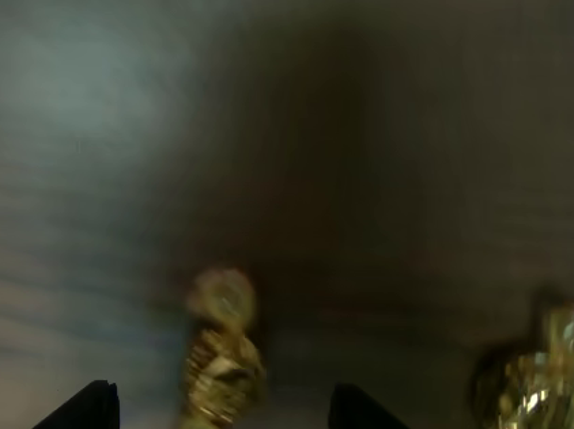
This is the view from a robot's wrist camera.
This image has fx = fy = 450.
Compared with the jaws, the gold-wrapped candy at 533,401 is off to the right.
